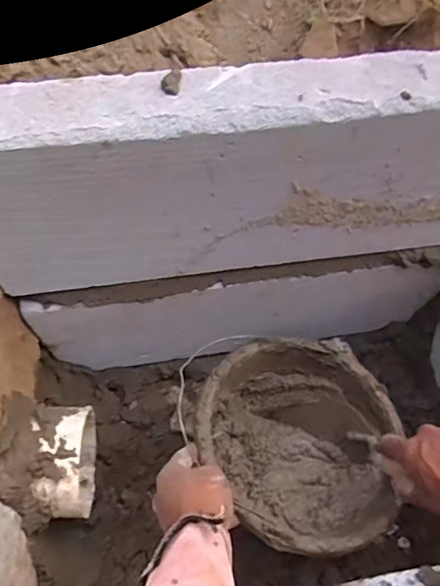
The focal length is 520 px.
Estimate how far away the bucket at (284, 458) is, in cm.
60.1
